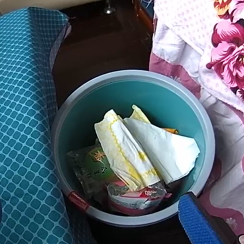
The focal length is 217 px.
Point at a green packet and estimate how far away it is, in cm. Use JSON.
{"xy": [94, 166], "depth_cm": 32.6}
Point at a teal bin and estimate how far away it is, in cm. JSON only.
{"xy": [207, 133], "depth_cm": 27.2}
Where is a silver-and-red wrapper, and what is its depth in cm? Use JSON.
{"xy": [136, 196], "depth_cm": 28.5}
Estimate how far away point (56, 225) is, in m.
0.205
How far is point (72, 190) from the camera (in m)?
0.281
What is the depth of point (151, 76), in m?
0.331
